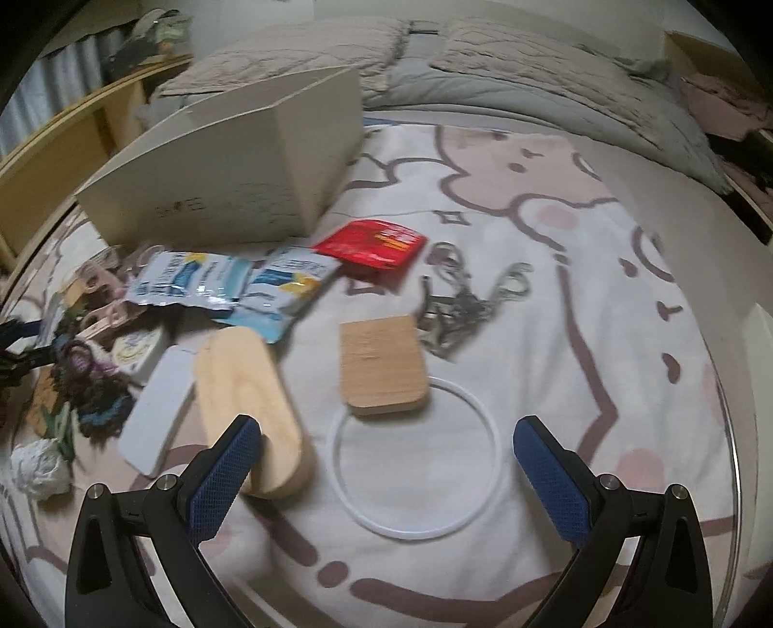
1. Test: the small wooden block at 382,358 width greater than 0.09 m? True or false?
false
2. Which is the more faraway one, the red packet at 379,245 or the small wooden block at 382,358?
the red packet
